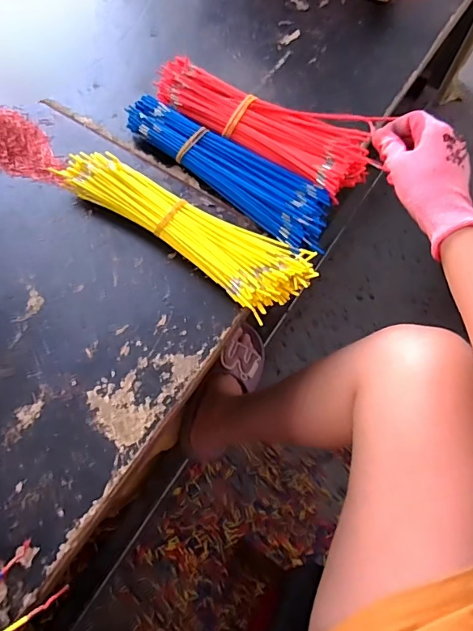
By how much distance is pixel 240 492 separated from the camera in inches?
35.09

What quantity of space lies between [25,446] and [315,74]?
1.741ft

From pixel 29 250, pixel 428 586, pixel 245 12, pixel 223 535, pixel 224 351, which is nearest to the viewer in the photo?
pixel 428 586

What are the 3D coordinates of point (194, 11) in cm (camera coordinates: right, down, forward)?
(-5.6, -41.3, 61.5)

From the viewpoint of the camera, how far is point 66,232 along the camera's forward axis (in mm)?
460

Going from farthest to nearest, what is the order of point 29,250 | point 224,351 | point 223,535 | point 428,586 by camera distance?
point 223,535, point 224,351, point 29,250, point 428,586

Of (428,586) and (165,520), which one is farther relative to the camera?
(165,520)

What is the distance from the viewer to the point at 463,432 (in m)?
0.38

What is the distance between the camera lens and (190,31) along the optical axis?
0.60 m

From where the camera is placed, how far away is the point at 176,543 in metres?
0.85

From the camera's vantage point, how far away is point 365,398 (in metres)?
0.45

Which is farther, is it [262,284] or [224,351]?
[224,351]

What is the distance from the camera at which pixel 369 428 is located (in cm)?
44.1

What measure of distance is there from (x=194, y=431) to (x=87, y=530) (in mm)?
388

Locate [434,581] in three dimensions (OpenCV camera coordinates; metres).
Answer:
(0.164, 0.219, 0.387)

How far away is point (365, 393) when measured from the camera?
0.45 m

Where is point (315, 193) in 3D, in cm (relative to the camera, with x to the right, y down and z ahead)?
(8.2, -12.8, 47.5)

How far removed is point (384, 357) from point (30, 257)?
351mm

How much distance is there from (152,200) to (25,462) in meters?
0.25

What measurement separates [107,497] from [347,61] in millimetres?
579

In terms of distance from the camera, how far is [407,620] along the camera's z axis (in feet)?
1.27

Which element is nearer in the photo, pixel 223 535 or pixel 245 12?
pixel 245 12

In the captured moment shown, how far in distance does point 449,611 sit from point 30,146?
58.8 cm
